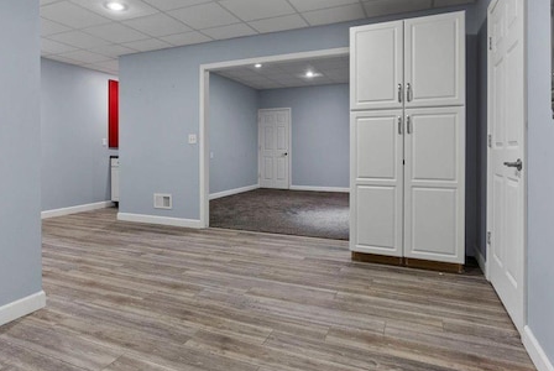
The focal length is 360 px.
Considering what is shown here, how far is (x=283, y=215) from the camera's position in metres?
5.70

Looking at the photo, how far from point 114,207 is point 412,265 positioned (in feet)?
17.5

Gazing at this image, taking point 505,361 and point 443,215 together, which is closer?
point 505,361

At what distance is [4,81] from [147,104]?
3.09 meters

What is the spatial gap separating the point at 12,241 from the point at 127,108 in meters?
3.44

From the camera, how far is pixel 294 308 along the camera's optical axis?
8.07 ft

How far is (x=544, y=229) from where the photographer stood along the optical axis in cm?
177

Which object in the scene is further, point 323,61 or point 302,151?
point 302,151

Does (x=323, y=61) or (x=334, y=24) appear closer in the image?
(x=334, y=24)

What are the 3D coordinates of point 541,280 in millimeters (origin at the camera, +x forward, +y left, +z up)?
(1829, -1229, -434)

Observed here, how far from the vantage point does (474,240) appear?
3.68 meters

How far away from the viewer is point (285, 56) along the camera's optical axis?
14.0ft

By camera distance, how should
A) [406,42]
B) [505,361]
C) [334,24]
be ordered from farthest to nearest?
[334,24] → [406,42] → [505,361]

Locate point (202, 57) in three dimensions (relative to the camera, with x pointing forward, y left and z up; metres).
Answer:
(4.68, 1.03, 1.75)

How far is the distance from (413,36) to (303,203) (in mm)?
4200

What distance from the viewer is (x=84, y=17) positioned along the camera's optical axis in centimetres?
356

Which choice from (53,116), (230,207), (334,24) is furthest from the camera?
(230,207)

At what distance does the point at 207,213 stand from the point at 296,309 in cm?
275

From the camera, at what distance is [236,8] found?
3.49m

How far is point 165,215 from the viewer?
201 inches

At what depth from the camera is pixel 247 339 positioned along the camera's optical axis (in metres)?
2.05

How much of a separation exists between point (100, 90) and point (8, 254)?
193 inches

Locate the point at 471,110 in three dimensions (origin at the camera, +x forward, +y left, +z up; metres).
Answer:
(3.59, -1.88, 0.74)
